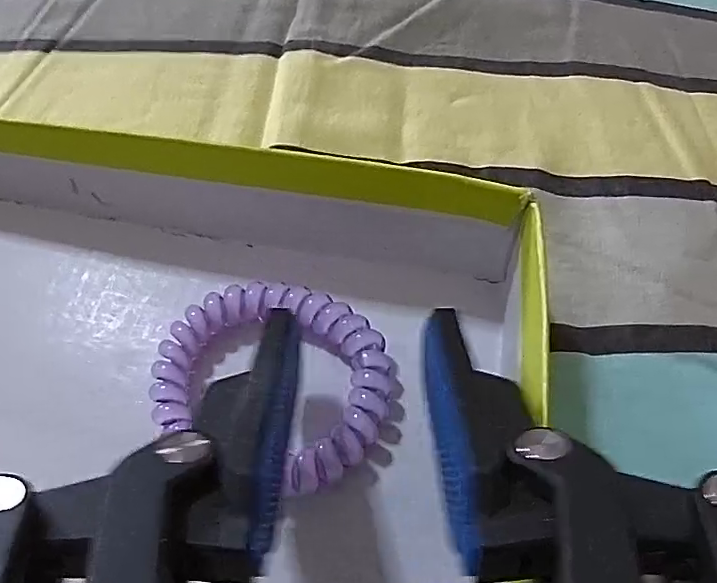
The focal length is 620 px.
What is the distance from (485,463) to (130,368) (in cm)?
9.4

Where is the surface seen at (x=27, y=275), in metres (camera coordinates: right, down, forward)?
(-0.091, -0.001, 0.154)

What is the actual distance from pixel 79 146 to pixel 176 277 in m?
0.043

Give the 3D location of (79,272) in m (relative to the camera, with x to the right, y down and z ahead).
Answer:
(-0.075, -0.003, 0.154)

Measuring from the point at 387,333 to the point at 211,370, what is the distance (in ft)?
0.139

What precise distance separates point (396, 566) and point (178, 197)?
102mm

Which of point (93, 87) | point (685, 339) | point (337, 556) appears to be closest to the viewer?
point (337, 556)

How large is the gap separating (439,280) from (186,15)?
0.150 m

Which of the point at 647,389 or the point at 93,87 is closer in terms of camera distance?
the point at 647,389

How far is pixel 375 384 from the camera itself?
0.442 ft

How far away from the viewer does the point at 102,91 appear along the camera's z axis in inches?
7.70

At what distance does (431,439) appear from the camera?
0.135 metres

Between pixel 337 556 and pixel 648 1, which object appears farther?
pixel 648 1

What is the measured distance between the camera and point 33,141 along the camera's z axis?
0.146 m

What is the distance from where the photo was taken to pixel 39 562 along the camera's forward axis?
0.069 metres

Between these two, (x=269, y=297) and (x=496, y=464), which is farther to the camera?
(x=269, y=297)

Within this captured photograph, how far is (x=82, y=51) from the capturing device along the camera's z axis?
0.206 m

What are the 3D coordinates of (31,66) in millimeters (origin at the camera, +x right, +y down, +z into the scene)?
(-128, -82, 203)

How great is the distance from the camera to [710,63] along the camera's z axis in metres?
0.201

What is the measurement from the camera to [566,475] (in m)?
0.078

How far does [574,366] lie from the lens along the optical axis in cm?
14.4

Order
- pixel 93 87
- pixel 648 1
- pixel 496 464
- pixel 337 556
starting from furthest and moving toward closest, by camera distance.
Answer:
pixel 648 1
pixel 93 87
pixel 337 556
pixel 496 464

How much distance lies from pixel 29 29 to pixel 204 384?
0.595 feet
